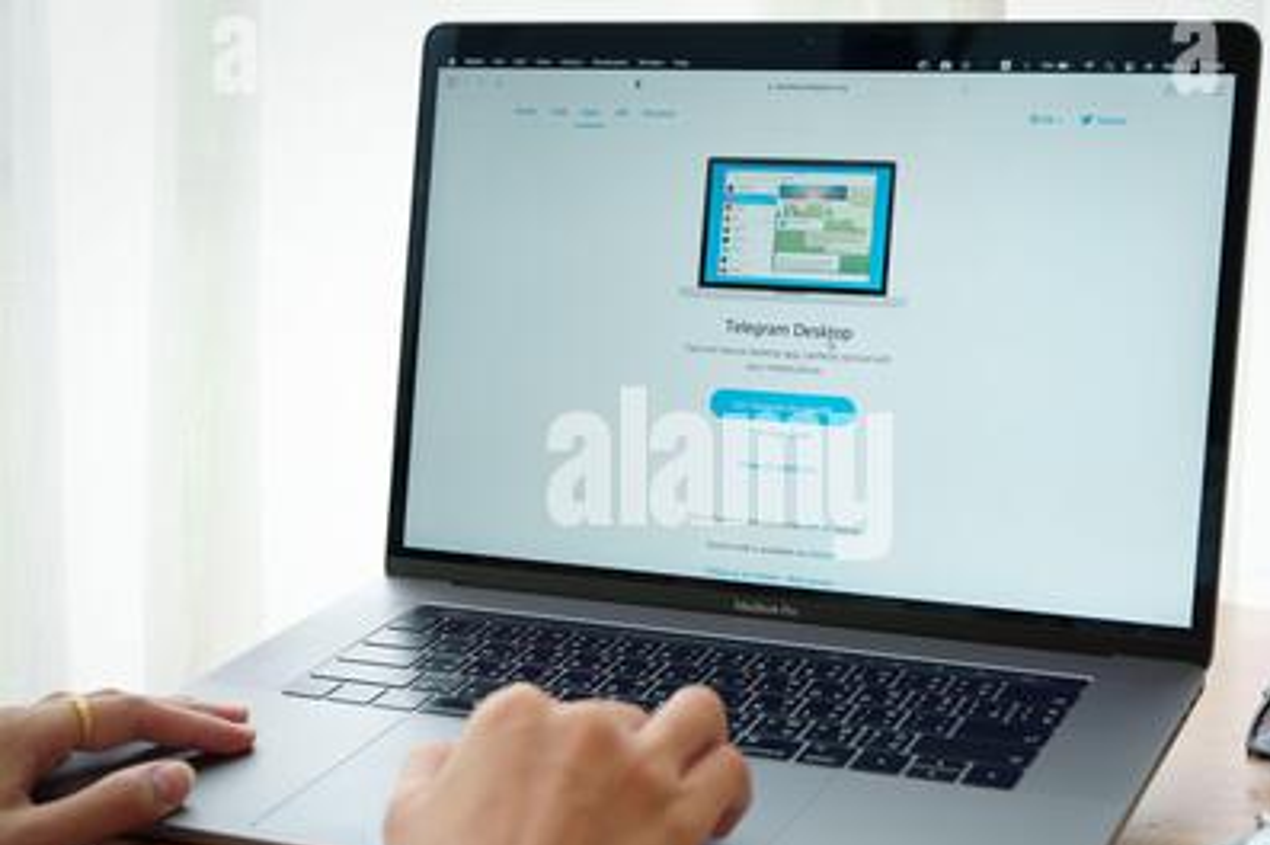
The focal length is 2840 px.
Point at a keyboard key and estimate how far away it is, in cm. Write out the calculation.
Location: (970, 753)
Edges: (913, 747), (1031, 756)
Size in the image = √((1031 - 913)² + (756 - 747)²) = 118 px
Physical size ≈ 4.0 cm
Depth = focal length · physical size / size in the image = 2840 · 4.0 / 118 = 96.3 cm
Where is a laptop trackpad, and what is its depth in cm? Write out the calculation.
Location: (379, 772)
Edges: (270, 811), (807, 804)
Size in the image = √((807 - 270)² + (811 - 804)²) = 537 px
Physical size ≈ 17.4 cm
Depth = focal length · physical size / size in the image = 2840 · 17.4 / 537 = 92.0 cm
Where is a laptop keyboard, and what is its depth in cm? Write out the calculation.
Location: (740, 676)
Edges: (286, 689), (1054, 728)
Size in the image = √((1054 - 286)² + (728 - 689)²) = 769 px
Physical size ≈ 27.5 cm
Depth = focal length · physical size / size in the image = 2840 · 27.5 / 769 = 101.6 cm
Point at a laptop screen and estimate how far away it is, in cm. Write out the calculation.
Location: (826, 328)
Edges: (423, 308), (1210, 340)
Size in the image = √((1210 - 423)² + (340 - 308)²) = 788 px
Physical size ≈ 30.1 cm
Depth = focal length · physical size / size in the image = 2840 · 30.1 / 788 = 108.5 cm
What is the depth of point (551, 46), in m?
1.136
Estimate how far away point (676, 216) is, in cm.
110.8
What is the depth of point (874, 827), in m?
0.898
